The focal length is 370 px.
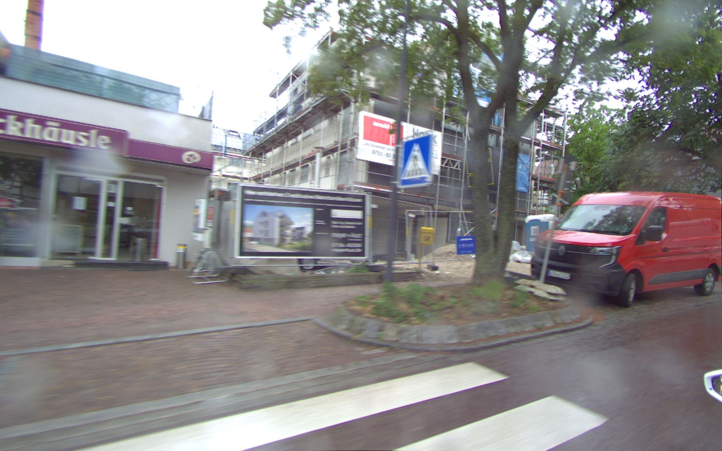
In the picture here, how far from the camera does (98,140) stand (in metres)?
8.90

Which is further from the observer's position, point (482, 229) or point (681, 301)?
point (681, 301)

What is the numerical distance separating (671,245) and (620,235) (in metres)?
1.95

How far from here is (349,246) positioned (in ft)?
31.0

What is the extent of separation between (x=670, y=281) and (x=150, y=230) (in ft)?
47.5

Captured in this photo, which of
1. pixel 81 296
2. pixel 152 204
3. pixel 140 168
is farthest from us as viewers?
pixel 152 204

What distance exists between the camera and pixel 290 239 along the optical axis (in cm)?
882

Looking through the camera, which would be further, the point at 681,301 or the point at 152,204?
the point at 152,204

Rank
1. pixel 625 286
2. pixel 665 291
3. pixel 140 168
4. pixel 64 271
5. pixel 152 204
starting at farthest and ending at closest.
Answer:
pixel 152 204
pixel 140 168
pixel 665 291
pixel 64 271
pixel 625 286

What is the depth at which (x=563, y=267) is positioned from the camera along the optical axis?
26.2 feet

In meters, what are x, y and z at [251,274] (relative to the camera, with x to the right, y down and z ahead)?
(-2.39, 0.95, 7.84)

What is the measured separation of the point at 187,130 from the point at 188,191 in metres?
1.73

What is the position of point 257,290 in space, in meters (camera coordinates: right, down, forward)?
(-2.17, 1.23, 7.59)

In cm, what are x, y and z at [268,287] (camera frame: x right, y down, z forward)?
(-204, 121, 789)

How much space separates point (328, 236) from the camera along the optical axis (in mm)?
9216

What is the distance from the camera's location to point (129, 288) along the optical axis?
7.10 meters

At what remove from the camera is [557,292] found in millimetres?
7534

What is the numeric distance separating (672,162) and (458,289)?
16439 millimetres

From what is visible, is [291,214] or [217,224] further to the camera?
[217,224]

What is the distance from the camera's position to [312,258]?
1057cm

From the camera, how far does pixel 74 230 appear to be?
10.3 m

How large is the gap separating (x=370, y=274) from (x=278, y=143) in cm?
2187

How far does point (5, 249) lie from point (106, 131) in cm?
425
